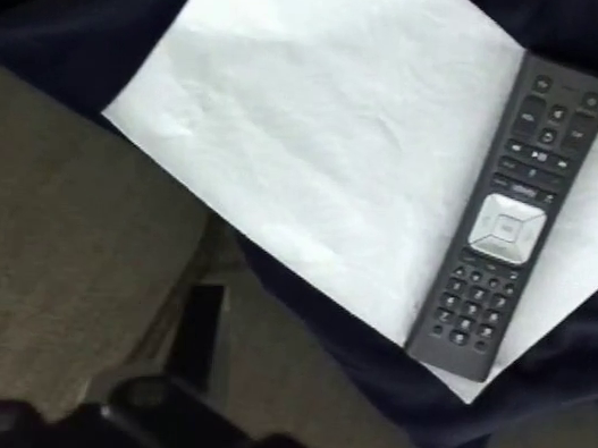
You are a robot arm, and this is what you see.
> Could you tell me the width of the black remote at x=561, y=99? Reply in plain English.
roughly 46 millimetres
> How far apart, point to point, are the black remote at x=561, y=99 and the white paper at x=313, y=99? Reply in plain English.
About 131 millimetres, straight-line.
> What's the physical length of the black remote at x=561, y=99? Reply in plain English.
Estimated 181 millimetres.
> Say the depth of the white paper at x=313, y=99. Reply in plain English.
460 millimetres or so.
